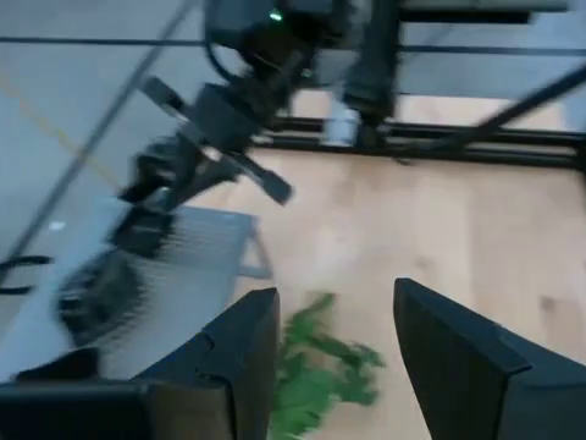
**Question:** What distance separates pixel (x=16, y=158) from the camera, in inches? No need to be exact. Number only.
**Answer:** 84

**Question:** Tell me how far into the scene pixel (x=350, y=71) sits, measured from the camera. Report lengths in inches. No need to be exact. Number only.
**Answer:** 25

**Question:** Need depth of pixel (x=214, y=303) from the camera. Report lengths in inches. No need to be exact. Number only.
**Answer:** 17

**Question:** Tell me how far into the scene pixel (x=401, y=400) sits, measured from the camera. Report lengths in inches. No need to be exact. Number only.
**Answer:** 19

